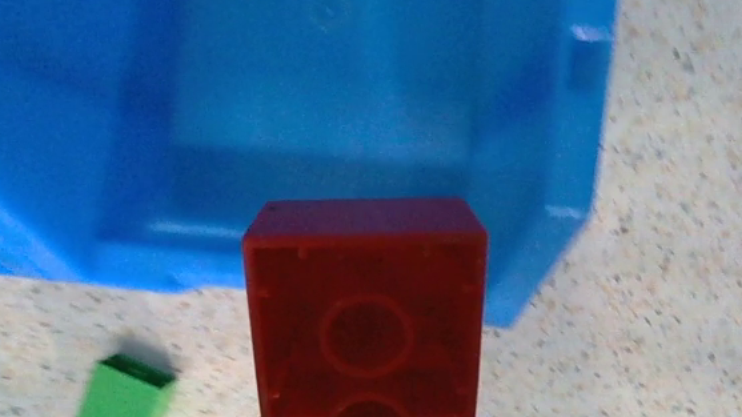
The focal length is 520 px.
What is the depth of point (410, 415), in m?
0.077
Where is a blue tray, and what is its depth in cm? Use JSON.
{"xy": [143, 85], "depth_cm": 19.3}
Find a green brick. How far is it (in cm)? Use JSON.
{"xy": [128, 395], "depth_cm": 21.9}
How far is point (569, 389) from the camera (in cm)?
22.2
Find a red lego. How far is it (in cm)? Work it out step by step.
Pixel: (368, 288)
Edges: (259, 385), (476, 385)
Size in pixels = 476 - 259 = 217 px
Real size ~ 3.1 cm
Depth = focal length * real size / size in pixels = 520 * 3.1 / 217 = 7.4 cm
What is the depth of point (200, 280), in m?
0.174
